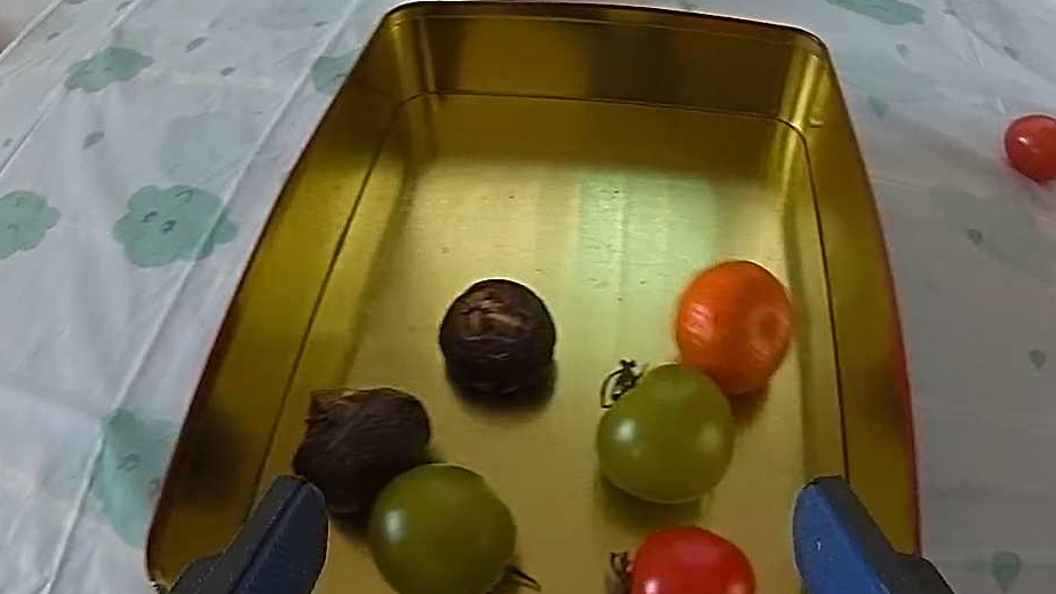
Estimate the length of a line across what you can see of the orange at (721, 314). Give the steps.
True size ≈ 3.6 cm
Opposite edges: (686, 289), (783, 357)
Apparent size = sqrt((783 - 686)^2 + (357 - 289)^2) = 118 px
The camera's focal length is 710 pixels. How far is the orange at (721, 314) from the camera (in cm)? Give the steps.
Distance from the camera = focal length * true size / apparent size = 710 * 3.6 / 118 = 21.7 cm
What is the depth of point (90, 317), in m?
0.234
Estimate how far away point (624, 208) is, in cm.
26.0
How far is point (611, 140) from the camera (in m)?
0.282
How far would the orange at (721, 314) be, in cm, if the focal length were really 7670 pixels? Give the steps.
Distance from the camera = focal length * true size / apparent size = 7670 * 3.6 / 118 = 234.0 cm
